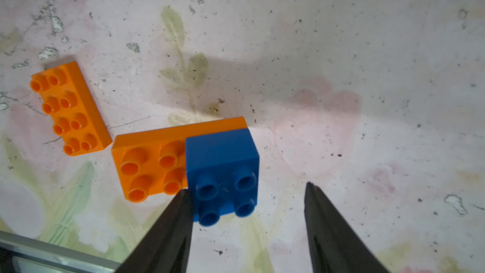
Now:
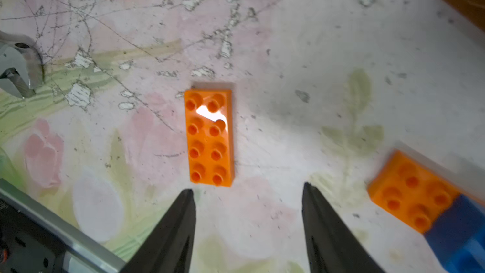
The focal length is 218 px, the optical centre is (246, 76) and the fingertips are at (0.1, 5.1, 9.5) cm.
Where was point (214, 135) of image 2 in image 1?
[66, 106]
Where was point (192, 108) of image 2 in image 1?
[38, 88]
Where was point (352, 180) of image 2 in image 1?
[199, 109]
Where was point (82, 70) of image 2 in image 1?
out of view
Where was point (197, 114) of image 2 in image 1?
[47, 93]
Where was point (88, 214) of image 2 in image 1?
[15, 217]
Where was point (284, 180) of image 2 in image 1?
[150, 129]
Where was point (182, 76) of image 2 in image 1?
[32, 62]
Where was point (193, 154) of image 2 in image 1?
[59, 130]
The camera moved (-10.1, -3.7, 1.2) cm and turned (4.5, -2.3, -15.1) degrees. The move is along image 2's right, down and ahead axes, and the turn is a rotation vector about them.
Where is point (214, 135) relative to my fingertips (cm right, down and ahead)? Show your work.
Same point in image 1: (66, 106)
Lens distortion: small
Without the rotation = (66, 106) rotated by (-4.5, 2.3, 15.1) degrees = (76, 76)
Shift in x = 76 - 214 = -138 px
Pixels from centre = 76 - 246 = -170 px
Depth = (focal length · move right - pixels from centre · move ahead) / shift = (218 · (-10.1) - (-170) · 1.2) / (-138) = (-2201.8 - (-204)) / (-138) = -1997.8 / (-138) = 14.5 cm
Right of the camera ≈ -2.1 cm
Down from the camera ≈ 3.7 cm
Offset = (right, down, depth) - fingertips = (-2.1, 3.7, 14.5) - (0.1, 5.1, 9.5) = (-2.2, -1.4, 5.0) cm
If I closed now, would that point be between the fingertips? no
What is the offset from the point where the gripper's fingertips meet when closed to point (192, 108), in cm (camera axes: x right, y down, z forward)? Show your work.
Same point in image 1: (38, 88)
Lens distortion: small
Without the rotation = (38, 88) rotated by (-4.5, 2.3, 15.1) degrees = (56, 53)
Shift in x = 56 - 192 = -136 px
Pixels from centre = 56 - 246 = -190 px
Depth = (focal length · move right - pixels from centre · move ahead) / shift = (218 · (-10.1) - (-190) · 1.2) / (-136) = (-2201.8 - (-228)) / (-136) = -1973.8 / (-136) = 14.5 cm
Right of the camera = (x - centre x) · depth / focal length = (192 - 246) · 14.5 / 218 = -3.6 cm
Down from the camera = (y - centre y) · depth / focal length = (108 - 76) · 14.5 / 218 = 2.1 cm
Offset = (right, down, depth) - fingertips = (-3.6, 2.1, 14.5) - (0.1, 5.1, 9.5) = (-3.7, -3.0, 5.0) cm
If I closed now, would that point be between the fingertips? no
